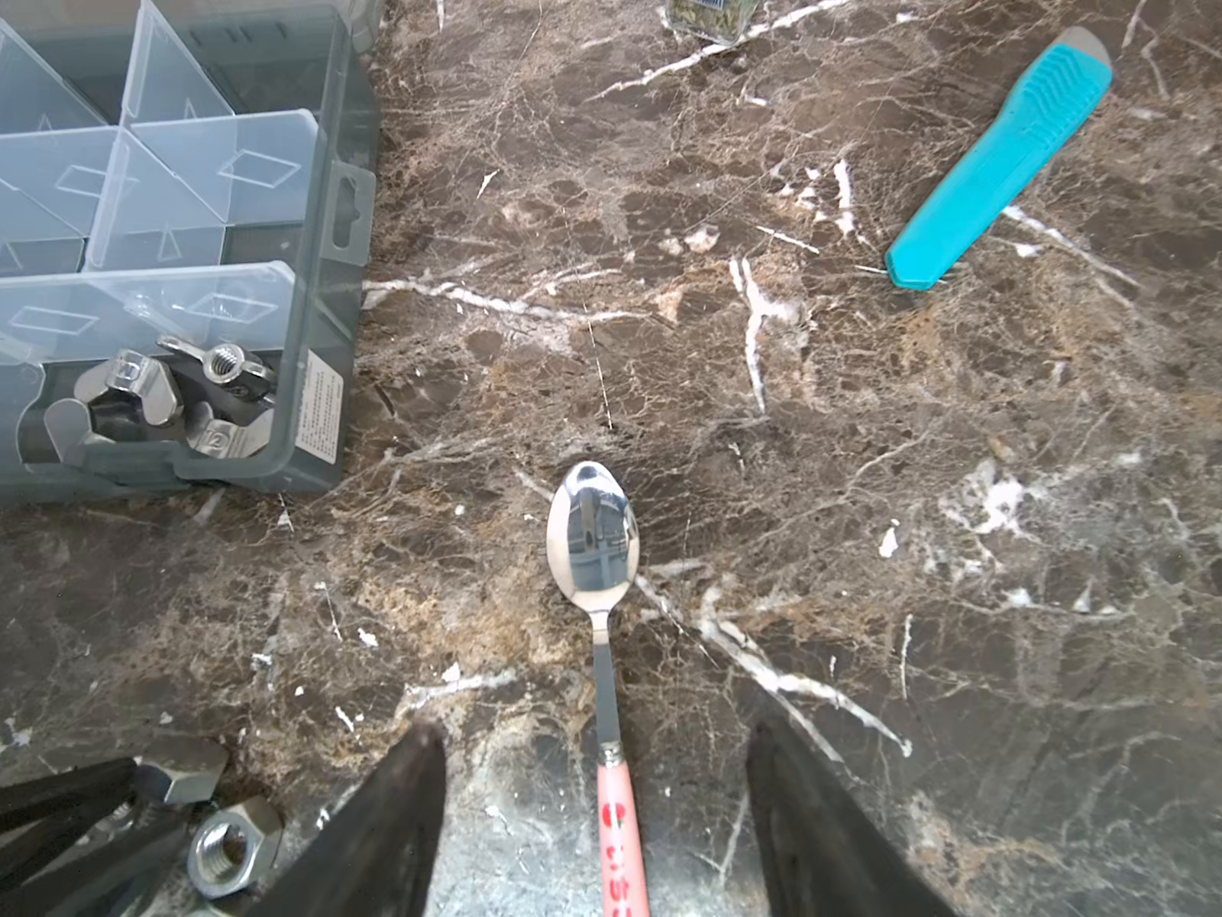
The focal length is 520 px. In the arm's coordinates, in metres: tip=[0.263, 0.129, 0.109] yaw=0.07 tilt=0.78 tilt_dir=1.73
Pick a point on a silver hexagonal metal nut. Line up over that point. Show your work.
Silver hexagonal metal nut: at (235, 842)
Spot straight below the gripper: (616, 692)
Offset right in the image ~ -0.135 m
Offset up in the image ~ -0.046 m
Image right, in the arm's axes = (cos(yaw), sin(yaw)) = (cos(0.07), sin(0.07)) = (0.998, 0.070)
Image up, in the arm's axes = (-sin(yaw), cos(yaw)) = (-0.070, 0.998)
Move = offset right * image right + offset up * image up = -0.135 * (0.998, 0.070) + (-0.046) * (-0.070, 0.998) = (-0.132, -0.055) m
New position = tip + move = (0.263, 0.129) + (-0.132, -0.055) = (0.131, 0.074) m
Distance to move = sqrt((-0.132)**2 + (-0.055)**2) = 0.143 m
Already lined up (within 0.02 m)? 0.143 >= 0.02, so no
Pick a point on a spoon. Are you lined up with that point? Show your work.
Spoon: at (592, 520)
Spot straight below the gripper: (616, 692)
Offset right in the image ~ -0.008 m
Offset up in the image ~ 0.055 m
Image right, in the arm's axes = (cos(yaw), sin(yaw)) = (cos(0.07), sin(0.07)) = (0.998, 0.070)
Image up, in the arm's axes = (-sin(yaw), cos(yaw)) = (-0.070, 0.998)
Move = offset right * image right + offset up * image up = -0.008 * (0.998, 0.070) + 0.055 * (-0.070, 0.998) = (-0.012, 0.054) m
New position = tip + move = (0.263, 0.129) + (-0.012, 0.054) = (0.251, 0.183) m
Distance to move = sqrt((-0.012)**2 + 0.054**2) = 0.055 m
Lined up (within 0.02 m)? 0.055 >= 0.02, so no
